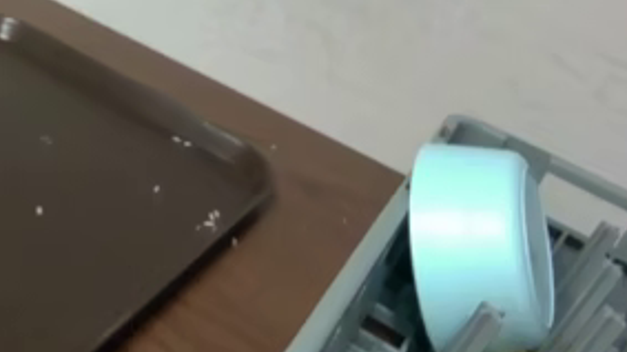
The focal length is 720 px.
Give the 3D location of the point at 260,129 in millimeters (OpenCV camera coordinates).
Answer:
(-46, -39, 607)

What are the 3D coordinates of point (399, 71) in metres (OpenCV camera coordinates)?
(0.069, -0.086, 0.614)

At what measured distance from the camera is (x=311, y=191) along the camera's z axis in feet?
1.802

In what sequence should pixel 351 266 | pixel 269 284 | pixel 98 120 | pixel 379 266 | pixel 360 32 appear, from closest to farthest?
pixel 351 266, pixel 379 266, pixel 269 284, pixel 98 120, pixel 360 32

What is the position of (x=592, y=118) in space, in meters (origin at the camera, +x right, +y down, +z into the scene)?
(0.208, -0.044, 0.587)

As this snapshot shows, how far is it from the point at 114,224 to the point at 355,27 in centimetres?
29.4

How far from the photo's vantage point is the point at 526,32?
1.899 ft

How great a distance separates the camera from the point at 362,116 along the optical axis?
637 millimetres

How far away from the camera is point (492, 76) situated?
0.596 m

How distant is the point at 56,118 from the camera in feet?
1.584

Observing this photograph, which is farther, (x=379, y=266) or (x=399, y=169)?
(x=399, y=169)

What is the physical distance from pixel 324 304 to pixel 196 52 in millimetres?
442

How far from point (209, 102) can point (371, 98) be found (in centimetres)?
13.8

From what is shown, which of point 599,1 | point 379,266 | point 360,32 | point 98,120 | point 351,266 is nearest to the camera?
point 351,266

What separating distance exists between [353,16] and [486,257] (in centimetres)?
31.6

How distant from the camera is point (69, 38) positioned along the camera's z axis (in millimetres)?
614

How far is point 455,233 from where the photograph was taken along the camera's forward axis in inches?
13.71

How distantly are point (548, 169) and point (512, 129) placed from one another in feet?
0.366

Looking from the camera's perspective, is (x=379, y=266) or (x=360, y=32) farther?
(x=360, y=32)

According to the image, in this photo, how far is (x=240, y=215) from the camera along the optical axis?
1.544ft

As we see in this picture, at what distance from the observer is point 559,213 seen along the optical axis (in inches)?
20.01

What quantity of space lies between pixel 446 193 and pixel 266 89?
1.064 ft

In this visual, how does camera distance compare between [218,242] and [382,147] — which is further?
[382,147]
